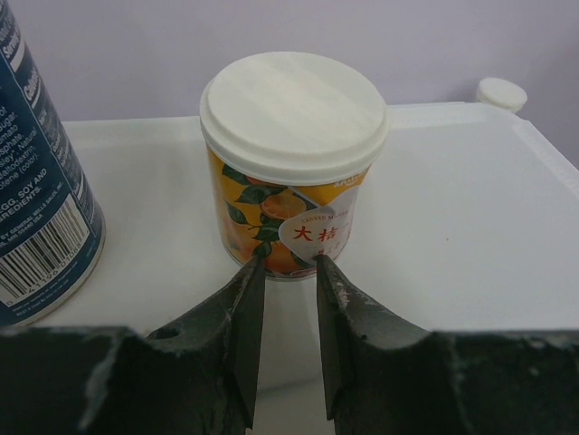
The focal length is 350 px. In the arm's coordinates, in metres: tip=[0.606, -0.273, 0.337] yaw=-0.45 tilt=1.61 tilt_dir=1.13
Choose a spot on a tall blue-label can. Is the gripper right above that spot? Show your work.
Tall blue-label can: at (51, 215)
Where the gripper would land: (289, 262)
Offset right in the picture ≈ -0.082 m
Offset up in the picture ≈ -0.006 m, ignoring height (the point only appears above the landing spot because of the viewpoint)
Picture right, in the arm's axes = (cos(yaw), sin(yaw)) = (cos(-0.45), sin(-0.45)) = (0.900, -0.435)
Picture up, in the arm's axes = (-sin(yaw), cos(yaw)) = (0.435, 0.900)
Move = offset right * picture right + offset up * picture up = -0.082 * (0.900, -0.435) + (-0.006) * (0.435, 0.900) = (-0.076, 0.030) m
New position = tip + move = (0.606, -0.273) + (-0.076, 0.030) = (0.530, -0.243) m
Distance to move = sqrt((-0.076)^2 + 0.030^2) = 0.082 m
Lined up (within 0.02 m)? 0.082 >= 0.02, so no
